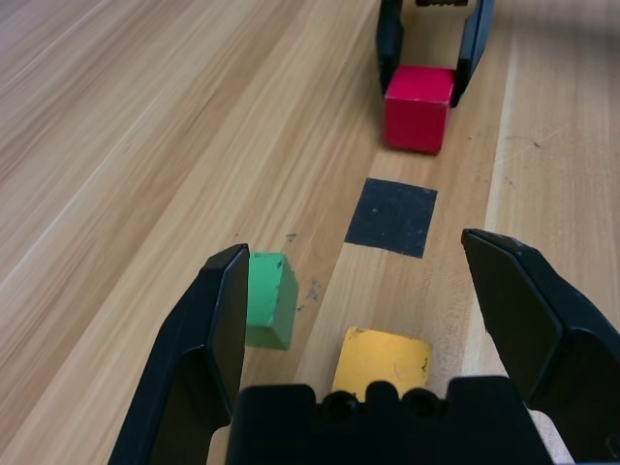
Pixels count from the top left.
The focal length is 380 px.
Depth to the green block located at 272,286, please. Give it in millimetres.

approx. 192mm

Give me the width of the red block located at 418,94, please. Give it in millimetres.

approx. 40mm

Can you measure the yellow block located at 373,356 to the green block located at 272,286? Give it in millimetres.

approx. 59mm

